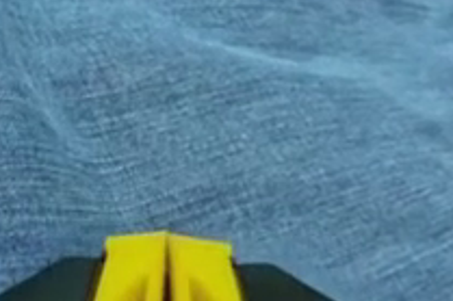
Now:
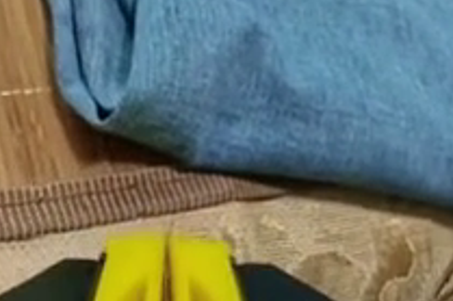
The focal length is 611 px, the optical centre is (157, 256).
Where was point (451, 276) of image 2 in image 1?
out of view
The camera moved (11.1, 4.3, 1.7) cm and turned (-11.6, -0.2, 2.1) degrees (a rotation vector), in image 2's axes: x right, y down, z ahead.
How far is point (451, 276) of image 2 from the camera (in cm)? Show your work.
In image 1: out of view, so can't triangulate
Estimated depth ≈ 32.1 cm
